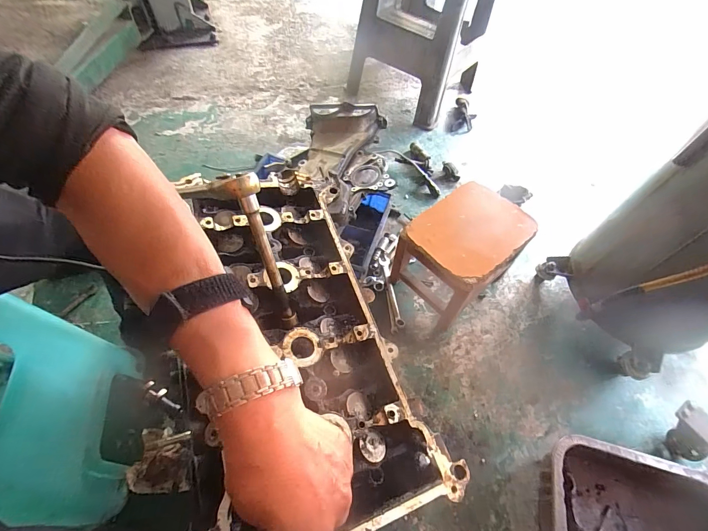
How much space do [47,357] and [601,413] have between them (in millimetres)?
1156

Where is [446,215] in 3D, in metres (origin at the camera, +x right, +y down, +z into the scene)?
(0.236, -0.126, 0.867)

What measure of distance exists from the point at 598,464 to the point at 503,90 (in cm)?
147.4

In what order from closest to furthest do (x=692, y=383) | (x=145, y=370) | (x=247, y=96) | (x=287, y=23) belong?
(x=145, y=370), (x=692, y=383), (x=247, y=96), (x=287, y=23)

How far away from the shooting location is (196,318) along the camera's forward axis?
219 millimetres

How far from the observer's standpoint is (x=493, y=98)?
5.136 feet

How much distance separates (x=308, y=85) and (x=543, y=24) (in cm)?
95.6

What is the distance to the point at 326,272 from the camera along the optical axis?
418 mm

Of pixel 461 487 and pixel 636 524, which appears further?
pixel 636 524

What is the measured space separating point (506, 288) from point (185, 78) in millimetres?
1467

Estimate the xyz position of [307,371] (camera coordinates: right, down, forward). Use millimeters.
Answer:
(-45, 104, 331)

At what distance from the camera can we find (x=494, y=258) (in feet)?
2.62

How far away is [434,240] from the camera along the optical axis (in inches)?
32.45

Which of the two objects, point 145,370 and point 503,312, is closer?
point 145,370

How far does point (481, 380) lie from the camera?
0.86m

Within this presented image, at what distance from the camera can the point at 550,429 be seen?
792mm

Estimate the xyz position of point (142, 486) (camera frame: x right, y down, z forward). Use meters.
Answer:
(-0.426, 0.447, 0.683)

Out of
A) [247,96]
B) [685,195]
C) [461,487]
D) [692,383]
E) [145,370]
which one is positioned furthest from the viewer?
[247,96]

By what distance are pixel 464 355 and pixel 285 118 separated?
109.9 cm

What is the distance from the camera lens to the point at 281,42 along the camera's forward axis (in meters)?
1.67

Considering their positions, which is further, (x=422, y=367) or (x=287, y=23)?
(x=287, y=23)

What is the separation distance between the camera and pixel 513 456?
76.8 centimetres

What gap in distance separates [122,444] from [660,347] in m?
1.21
